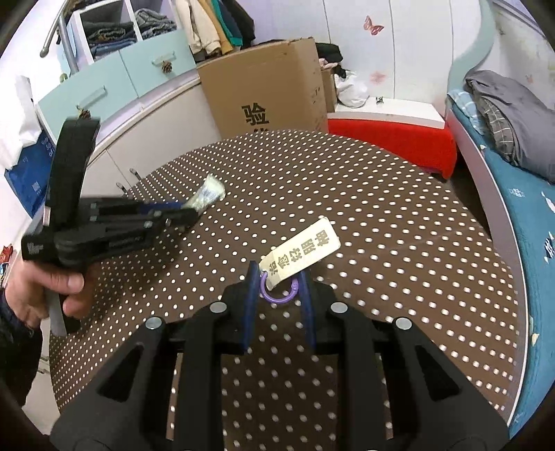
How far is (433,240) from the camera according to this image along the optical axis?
0.464ft

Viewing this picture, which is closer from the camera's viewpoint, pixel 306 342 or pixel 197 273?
pixel 306 342

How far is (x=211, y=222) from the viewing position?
215 millimetres

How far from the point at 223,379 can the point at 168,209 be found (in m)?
0.156

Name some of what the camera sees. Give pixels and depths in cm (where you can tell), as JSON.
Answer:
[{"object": "red bench", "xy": [392, 139], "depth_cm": 101.9}, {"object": "tall cardboard box", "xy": [267, 87], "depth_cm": 72.1}, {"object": "cream paper tag", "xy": [304, 250], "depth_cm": 11.7}, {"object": "purple ring", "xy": [278, 295]}]

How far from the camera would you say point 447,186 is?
1028mm

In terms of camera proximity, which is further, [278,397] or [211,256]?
[211,256]

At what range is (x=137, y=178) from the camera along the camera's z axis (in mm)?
637

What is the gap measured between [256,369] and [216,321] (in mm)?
74

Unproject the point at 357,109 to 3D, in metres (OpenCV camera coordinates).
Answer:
(0.448, -0.591, 1.052)

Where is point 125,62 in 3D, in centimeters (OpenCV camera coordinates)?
(-60.1, -59.2, 51.3)

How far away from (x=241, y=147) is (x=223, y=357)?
0.280 meters

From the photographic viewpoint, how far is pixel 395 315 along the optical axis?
0.115m

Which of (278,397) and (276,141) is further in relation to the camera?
(276,141)

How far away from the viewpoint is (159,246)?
0.684ft

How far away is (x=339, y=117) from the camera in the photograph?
1.088 meters

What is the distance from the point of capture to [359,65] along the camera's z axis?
1.056m
